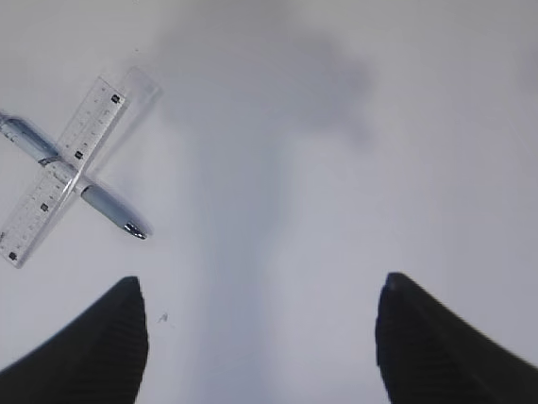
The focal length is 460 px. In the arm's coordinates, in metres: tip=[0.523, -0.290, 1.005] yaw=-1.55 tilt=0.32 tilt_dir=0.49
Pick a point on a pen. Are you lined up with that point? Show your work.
Pen: at (18, 130)
Where the gripper would land: (295, 184)
Offset right in the image ~ -0.203 m
Offset up in the image ~ 0.038 m
Image right, in the arm's axes = (cos(yaw), sin(yaw)) = (cos(-1.55), sin(-1.55)) = (0.021, -1.000)
Image up, in the arm's axes = (-sin(yaw), cos(yaw)) = (1.000, 0.021)
Move = offset right * image right + offset up * image up = -0.203 * (0.021, -1.000) + 0.038 * (1.000, 0.021) = (0.034, 0.204) m
Goal = tip + move = (0.523, -0.290) + (0.034, 0.204) = (0.557, -0.086) m
Length of the move = sqrt(0.034**2 + 0.204**2) = 0.207 m
Lined up (within 0.02 m)? 0.207 >= 0.02, so no
